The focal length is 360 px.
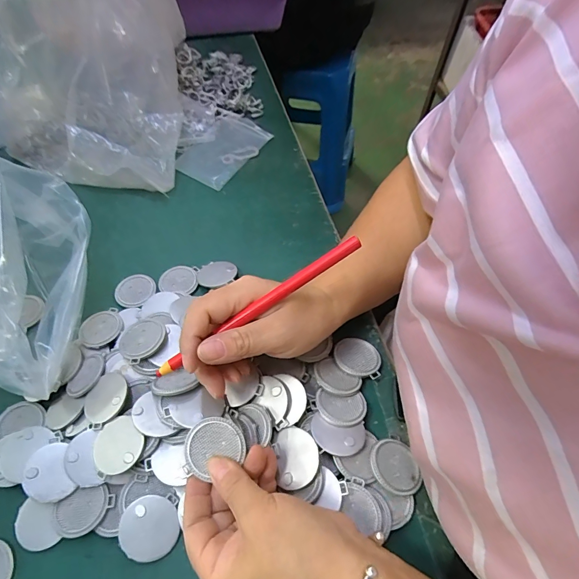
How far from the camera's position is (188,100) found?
551 mm

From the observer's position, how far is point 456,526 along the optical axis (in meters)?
0.194

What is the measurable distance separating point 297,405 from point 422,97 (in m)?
1.947

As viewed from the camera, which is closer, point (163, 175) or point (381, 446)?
point (381, 446)

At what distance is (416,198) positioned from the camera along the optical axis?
32.8 cm

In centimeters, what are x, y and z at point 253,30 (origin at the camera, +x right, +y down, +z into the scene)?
(-6.7, -45.3, 67.4)

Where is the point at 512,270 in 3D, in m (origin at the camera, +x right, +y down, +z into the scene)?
(0.100, -0.008, 0.174)

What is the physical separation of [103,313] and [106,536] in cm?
19.3

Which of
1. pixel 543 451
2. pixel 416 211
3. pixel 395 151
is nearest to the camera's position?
pixel 543 451

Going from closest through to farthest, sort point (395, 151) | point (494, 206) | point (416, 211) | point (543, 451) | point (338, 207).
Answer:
point (543, 451) < point (494, 206) < point (416, 211) < point (338, 207) < point (395, 151)

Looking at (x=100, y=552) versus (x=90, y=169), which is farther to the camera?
(x=90, y=169)

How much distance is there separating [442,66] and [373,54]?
2.255 ft

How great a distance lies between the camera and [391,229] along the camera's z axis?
0.322m

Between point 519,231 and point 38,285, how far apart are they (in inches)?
15.95

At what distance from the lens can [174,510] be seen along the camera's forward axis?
0.797 ft

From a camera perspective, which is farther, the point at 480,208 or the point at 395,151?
the point at 395,151

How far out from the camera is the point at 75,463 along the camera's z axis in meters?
0.249

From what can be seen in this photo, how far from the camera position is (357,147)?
156.3 centimetres

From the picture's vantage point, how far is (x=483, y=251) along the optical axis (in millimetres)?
186

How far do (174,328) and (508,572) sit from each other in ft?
0.863

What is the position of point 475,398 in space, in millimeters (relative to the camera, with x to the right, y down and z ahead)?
(97, 58, 194)

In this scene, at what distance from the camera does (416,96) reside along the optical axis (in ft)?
6.050

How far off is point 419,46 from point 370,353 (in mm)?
2292
